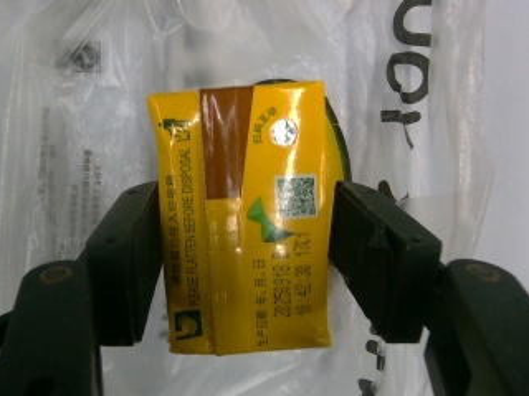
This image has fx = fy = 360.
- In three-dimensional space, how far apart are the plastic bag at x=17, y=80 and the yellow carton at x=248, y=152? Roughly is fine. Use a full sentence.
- Measured in 3D, the distance from the plastic bag at x=17, y=80 to the yellow carton at x=248, y=152 is 14 cm.
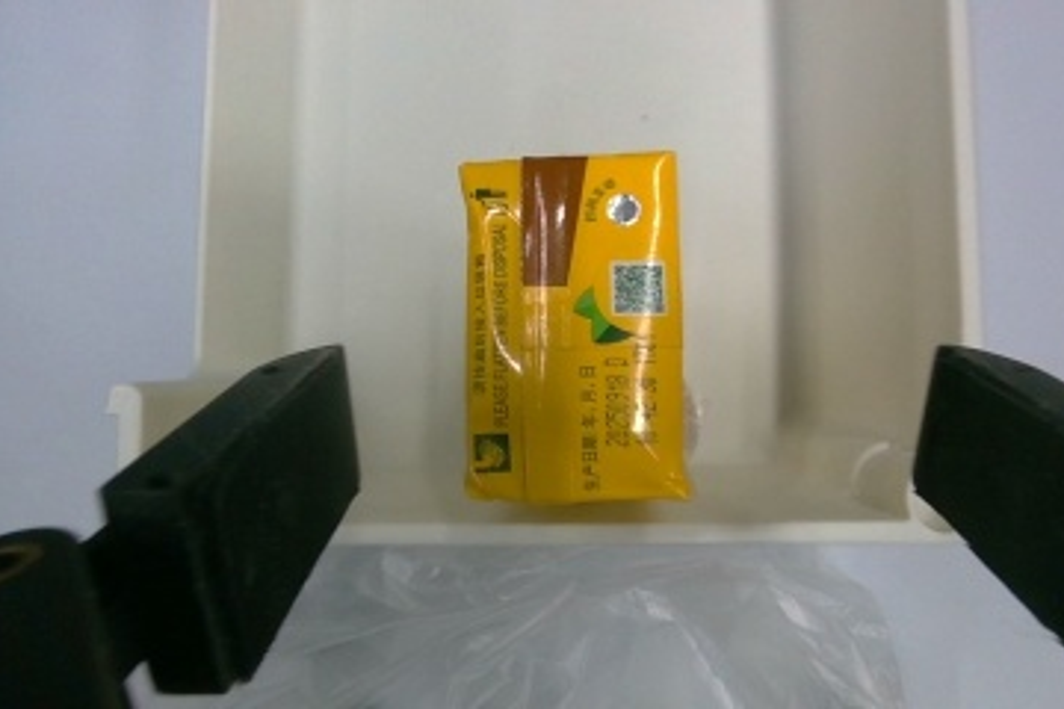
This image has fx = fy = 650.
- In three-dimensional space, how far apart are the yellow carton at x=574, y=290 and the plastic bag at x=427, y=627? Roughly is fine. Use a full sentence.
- Measured in 3D, the distance from the yellow carton at x=574, y=290 to the plastic bag at x=427, y=627 is 14 cm.
